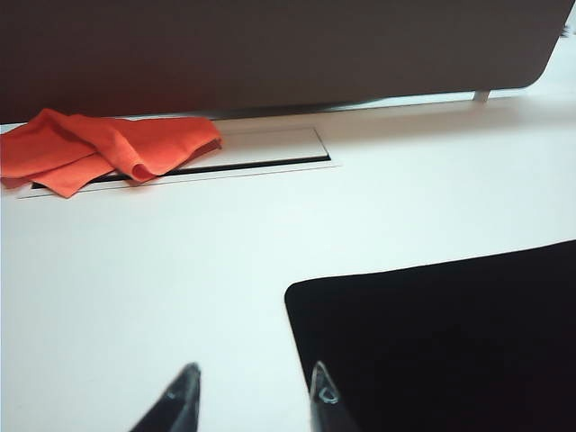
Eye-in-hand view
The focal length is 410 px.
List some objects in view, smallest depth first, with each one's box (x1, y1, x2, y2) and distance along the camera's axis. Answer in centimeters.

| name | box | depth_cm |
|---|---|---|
| black desk mat | [285, 241, 576, 432] | 34.8 |
| dark desk divider panel | [0, 0, 573, 122] | 53.2 |
| orange cloth | [0, 109, 220, 197] | 53.7 |

